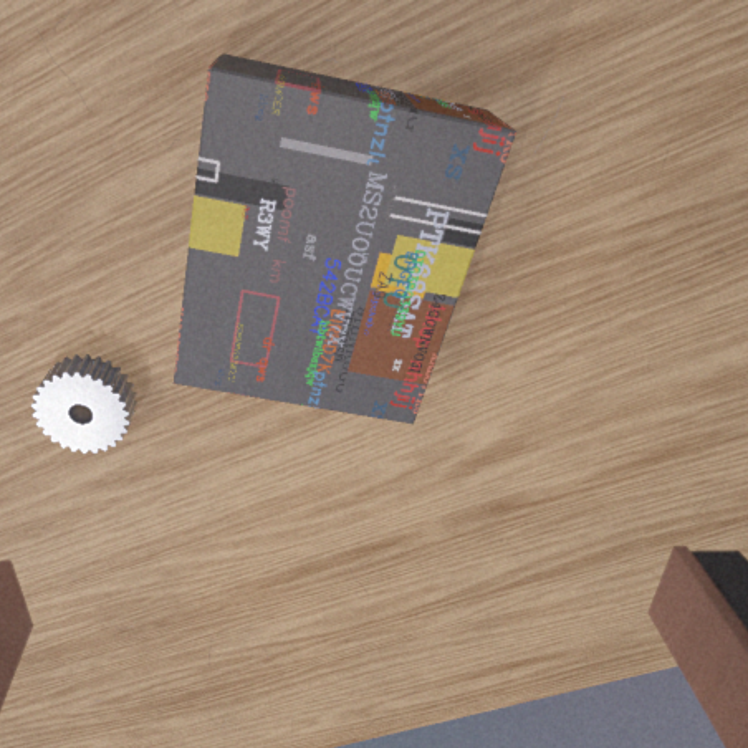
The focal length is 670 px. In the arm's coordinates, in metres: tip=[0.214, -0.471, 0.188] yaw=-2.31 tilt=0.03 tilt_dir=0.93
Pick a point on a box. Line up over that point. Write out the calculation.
Box: at (330, 237)
Where the gripper would land: (321, 264)
Error right in the picture ≈ 0.003 m
Error up in the picture ≈ 0.008 m
Picture right, in the arm's axes = (cos(yaw), sin(yaw)) = (cos(-2.31), sin(-2.31)) = (-0.674, -0.739)
Picture up, in the arm's axes = (-sin(yaw), cos(yaw)) = (0.739, -0.674)
Move = error right × picture right + error up × picture up = 0.003 × (-0.674, -0.739) + 0.008 × (0.739, -0.674) = (0.004, -0.008) m
New position = tip + move = (0.214, -0.471) + (0.004, -0.008) = (0.218, -0.479) m
Distance to move = √(0.004² + (-0.008)²) = 0.009 m
Lined up before moving (within 0.02 m)? 0.009 < 0.02, so yes
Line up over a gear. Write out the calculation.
Gear: at (88, 389)
Where the gripper would land: (321, 264)
Error right in the picture ≈ -0.093 m
Error up in the picture ≈ -0.061 m
Picture right, in the arm's axes = (cos(yaw), sin(yaw)) = (cos(-2.31), sin(-2.31)) = (-0.674, -0.739)
Picture up, in the arm's axes = (-sin(yaw), cos(yaw)) = (0.739, -0.674)
Move = error right × picture right + error up × picture up = -0.093 × (-0.674, -0.739) + (-0.061) × (0.739, -0.674) = (0.018, 0.110) m
New position = tip + move = (0.214, -0.471) + (0.018, 0.110) = (0.232, -0.361) m
Distance to move = √(0.018² + 0.110²) = 0.111 m
Lined up before moving (within 0.02 m)? 0.111 ≥ 0.02, so no
